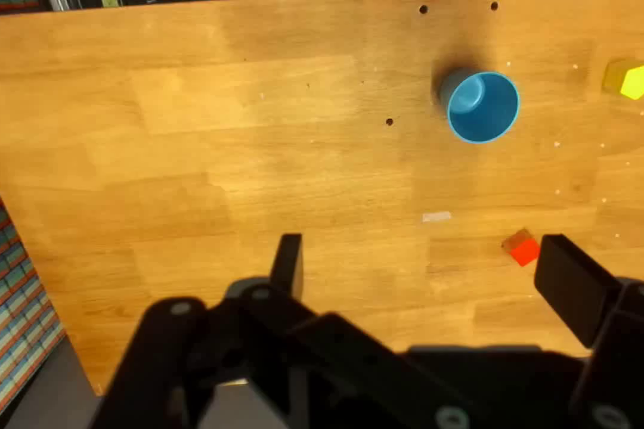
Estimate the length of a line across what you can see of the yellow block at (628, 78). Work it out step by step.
Physical size ~ 4.2 cm
Edge pixels: (624, 95), (635, 59)
Apparent size = sqrt((635 - 624)**2 + (95 - 59)**2) = 38 px
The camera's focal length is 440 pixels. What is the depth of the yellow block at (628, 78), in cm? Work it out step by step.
Distance = focal length * physical size / apparent size = 440 * 4.2 / 38 = 48.6 cm
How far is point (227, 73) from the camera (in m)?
0.522
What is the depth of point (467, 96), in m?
0.545
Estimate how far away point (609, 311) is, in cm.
10.2
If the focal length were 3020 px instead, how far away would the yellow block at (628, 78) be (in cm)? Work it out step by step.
Distance = focal length * physical size / apparent size = 3020 * 4.2 / 38 = 333.8 cm
